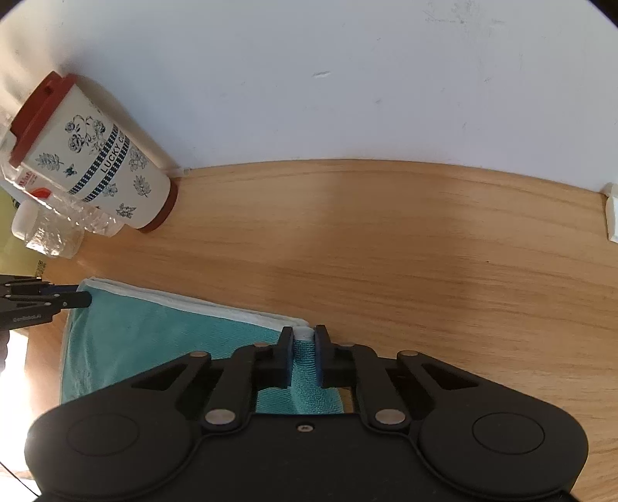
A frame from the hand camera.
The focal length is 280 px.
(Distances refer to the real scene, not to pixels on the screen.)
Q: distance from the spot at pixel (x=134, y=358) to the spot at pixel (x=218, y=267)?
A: About 105 mm apart.
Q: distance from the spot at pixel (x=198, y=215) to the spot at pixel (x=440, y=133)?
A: About 221 mm apart.
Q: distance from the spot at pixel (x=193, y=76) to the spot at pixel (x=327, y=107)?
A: About 103 mm apart.
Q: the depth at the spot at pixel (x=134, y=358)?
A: Close to 190 mm.
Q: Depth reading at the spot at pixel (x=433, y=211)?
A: Its depth is about 179 mm.
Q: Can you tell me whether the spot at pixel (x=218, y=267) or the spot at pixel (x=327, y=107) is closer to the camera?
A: The spot at pixel (x=327, y=107) is closer to the camera.
